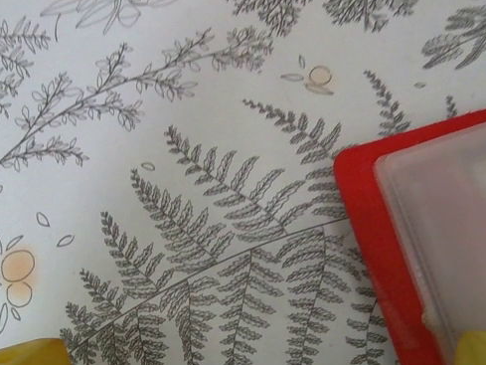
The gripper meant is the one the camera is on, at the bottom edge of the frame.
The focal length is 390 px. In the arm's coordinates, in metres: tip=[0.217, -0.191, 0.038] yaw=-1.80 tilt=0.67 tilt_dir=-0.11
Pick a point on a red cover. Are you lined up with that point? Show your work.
Red cover: pixel (414, 343)
Spot straight below the gripper: (268, 341)
Gap right in the image ≈ 0.042 m
Gap up in the image ≈ 0.000 m
Image right, in the arm's axes = (cos(yaw), sin(yaw)) = (cos(-1.80), sin(-1.80)) = (-0.227, -0.974)
Image up, in the arm's axes = (-sin(yaw), cos(yaw)) = (0.974, -0.227)
Move = gap right * image right + gap up * image up = 0.042 * (-0.227, -0.974) + 0.000 * (0.974, -0.227) = (-0.010, -0.041) m
Goal = tip + move = (0.217, -0.191) + (-0.010, -0.041) = (0.207, -0.232) m
Length of the move = sqrt((-0.010)^2 + (-0.041)^2) = 0.042 m
Lined up (within 0.02 m)? 0.042 >= 0.02, so no
